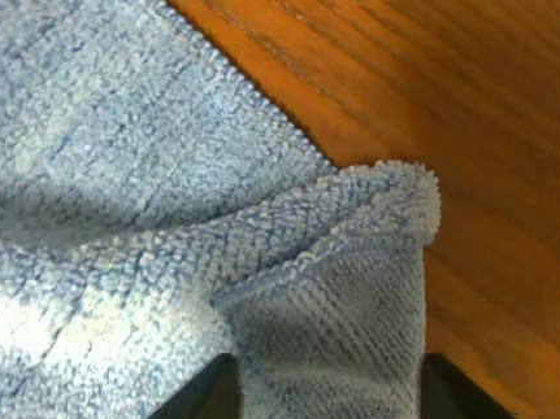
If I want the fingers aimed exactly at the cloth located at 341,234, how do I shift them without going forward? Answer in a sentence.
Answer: Pointing the fingers straight at the cloth located at 341,234 calls for a shift of 0.4 centimetres right and 2.8 centimetres up.
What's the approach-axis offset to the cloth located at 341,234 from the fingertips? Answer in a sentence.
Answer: Moving straight along its axis, the tool tip reaches the level of the cloth located at 341,234 after 2.1 centimetres.
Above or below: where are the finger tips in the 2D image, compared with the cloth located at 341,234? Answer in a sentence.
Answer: The finger tips appear below the cloth located at 341,234 in the 2D image.
